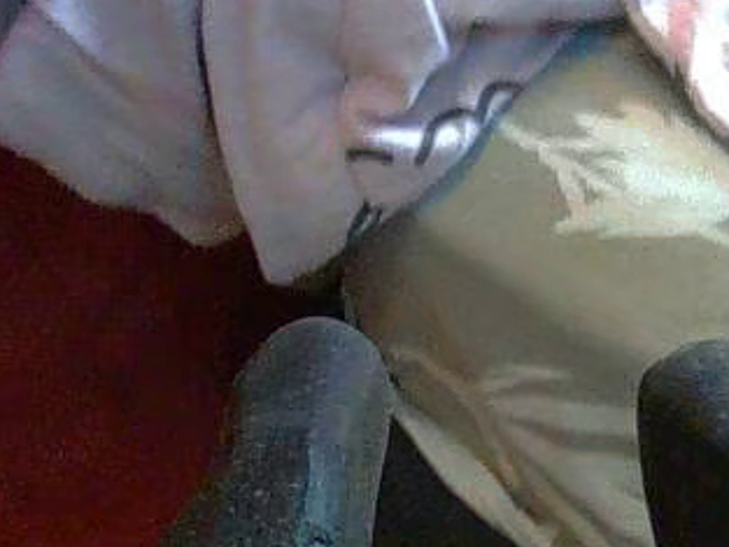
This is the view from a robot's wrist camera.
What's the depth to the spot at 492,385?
~0.398m
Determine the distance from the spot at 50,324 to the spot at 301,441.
~0.410m
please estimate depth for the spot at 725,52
~0.341m
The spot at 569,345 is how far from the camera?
~0.356m
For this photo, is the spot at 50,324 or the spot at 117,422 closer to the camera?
the spot at 50,324
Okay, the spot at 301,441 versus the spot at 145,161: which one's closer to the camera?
the spot at 301,441
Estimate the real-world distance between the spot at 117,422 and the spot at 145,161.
~0.217m
